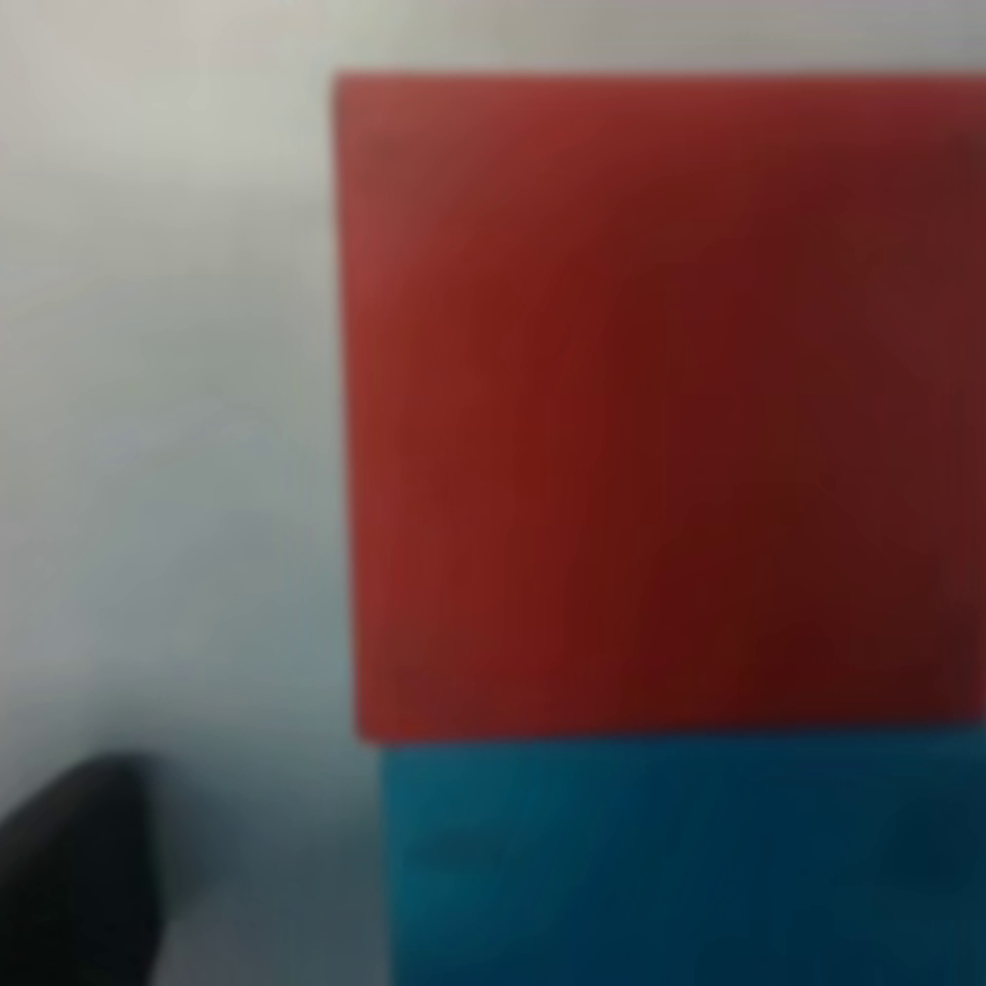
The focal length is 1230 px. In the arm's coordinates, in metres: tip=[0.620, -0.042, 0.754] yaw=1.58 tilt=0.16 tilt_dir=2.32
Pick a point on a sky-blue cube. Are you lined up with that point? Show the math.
Sky-blue cube: at (699, 863)
Spot straight below the gripper: (577, 818)
Gap right in the picture ≈ 0.009 m
Gap up in the picture ≈ 0.001 m
Picture right, in the arm's axes = (cos(yaw), sin(yaw)) = (cos(1.58), sin(1.58)) = (-0.009, 1.000)
Picture up, in the arm's axes = (-sin(yaw), cos(yaw)) = (-1.000, -0.009)
Move = gap right × picture right + gap up × picture up = 0.009 × (-0.009, 1.000) + 0.001 × (-1.000, -0.009) = (-0.001, 0.009) m
New position = tip + move = (0.620, -0.042) + (-0.001, 0.009) = (0.619, -0.033) m
Length of the move = √((-0.001)² + 0.009²) = 0.009 m
Lined up (within 0.02 m)? 0.009 < 0.02, so yes
